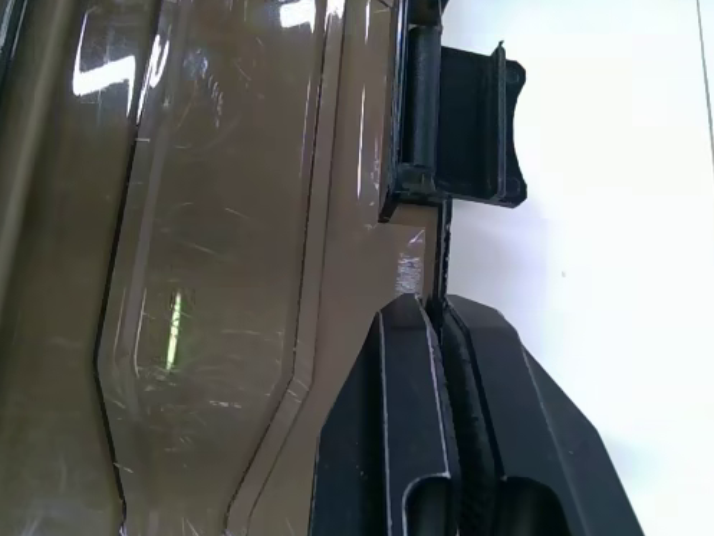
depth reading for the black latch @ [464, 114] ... 12.0cm
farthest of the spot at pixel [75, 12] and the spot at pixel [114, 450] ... the spot at pixel [75, 12]
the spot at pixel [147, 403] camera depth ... 10.7cm
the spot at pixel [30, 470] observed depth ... 10.0cm
